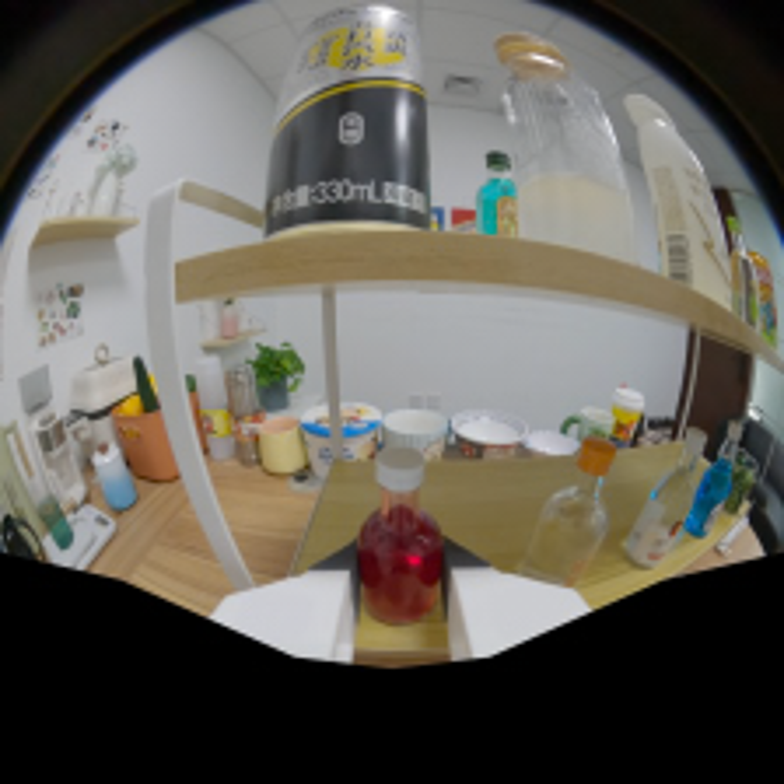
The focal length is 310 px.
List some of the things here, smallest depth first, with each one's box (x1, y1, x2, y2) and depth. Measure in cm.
clear bottle orange cap: [578, 438, 616, 476], 10.7 cm
clear glass bottle: [522, 438, 616, 588], 11.4 cm
clear glass bottle: [476, 150, 518, 238], 16.0 cm
orange container: [112, 410, 178, 480], 41.8 cm
yellow cup: [259, 416, 308, 472], 51.0 cm
yellow cup: [612, 388, 644, 444], 52.0 cm
white bottle: [196, 354, 234, 458], 53.6 cm
white bowl: [522, 430, 581, 455], 56.7 cm
white bowl: [382, 410, 448, 462], 56.8 cm
green potted plant: [248, 343, 304, 413], 124.1 cm

